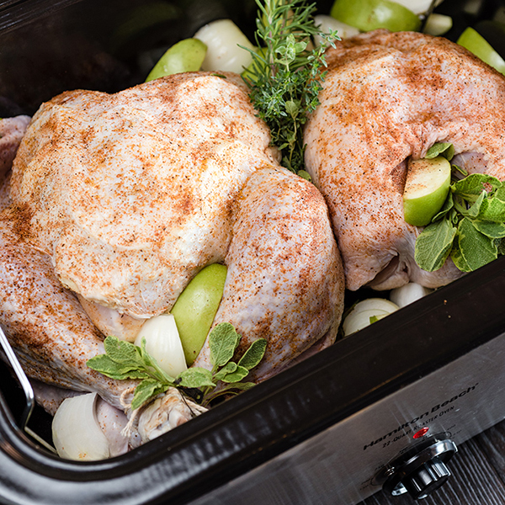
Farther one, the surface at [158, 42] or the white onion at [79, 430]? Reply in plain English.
the surface at [158, 42]
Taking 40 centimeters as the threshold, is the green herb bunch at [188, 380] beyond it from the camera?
yes
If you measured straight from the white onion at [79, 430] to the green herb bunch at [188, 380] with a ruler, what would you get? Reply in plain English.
Close to 10 centimeters.
